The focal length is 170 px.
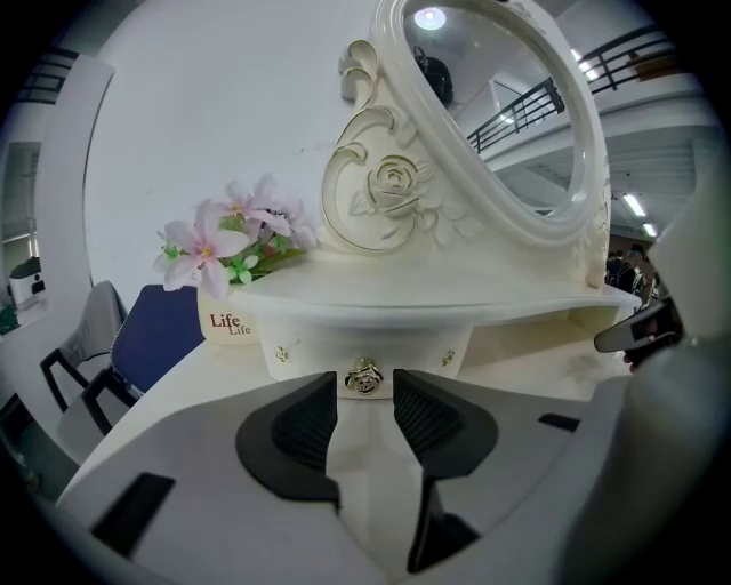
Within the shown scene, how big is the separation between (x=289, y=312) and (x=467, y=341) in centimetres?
13.1

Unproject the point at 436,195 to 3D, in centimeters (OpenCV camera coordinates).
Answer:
(9.1, -11.6, 18.7)

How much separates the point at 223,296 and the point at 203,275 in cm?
2.2

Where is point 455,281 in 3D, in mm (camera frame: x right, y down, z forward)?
(83, -8, 143)

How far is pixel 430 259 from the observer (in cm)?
21.2

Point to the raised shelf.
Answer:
(457, 299)

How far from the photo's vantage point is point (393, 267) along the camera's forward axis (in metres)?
0.208

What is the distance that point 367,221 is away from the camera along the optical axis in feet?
0.629

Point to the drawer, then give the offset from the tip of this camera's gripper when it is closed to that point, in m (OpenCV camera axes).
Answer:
(307,349), offset (-0.045, -0.013, 0.002)

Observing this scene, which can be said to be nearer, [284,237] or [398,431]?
[398,431]

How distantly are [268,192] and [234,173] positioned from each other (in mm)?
152

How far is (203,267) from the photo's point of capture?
3.99 inches

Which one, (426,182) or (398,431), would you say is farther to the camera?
(426,182)

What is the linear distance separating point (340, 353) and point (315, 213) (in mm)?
164

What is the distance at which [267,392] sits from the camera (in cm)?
6.7

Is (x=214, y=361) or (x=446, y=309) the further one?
(x=214, y=361)

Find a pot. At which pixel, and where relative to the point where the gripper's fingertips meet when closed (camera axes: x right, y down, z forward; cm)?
[231, 326], offset (-15.5, -1.3, 5.5)

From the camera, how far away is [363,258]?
209 mm

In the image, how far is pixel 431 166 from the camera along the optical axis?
0.174m

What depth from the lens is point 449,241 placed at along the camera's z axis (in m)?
0.206
